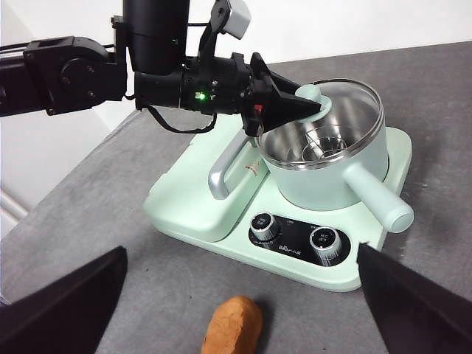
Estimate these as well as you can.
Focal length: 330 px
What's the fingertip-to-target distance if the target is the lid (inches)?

13.9 inches

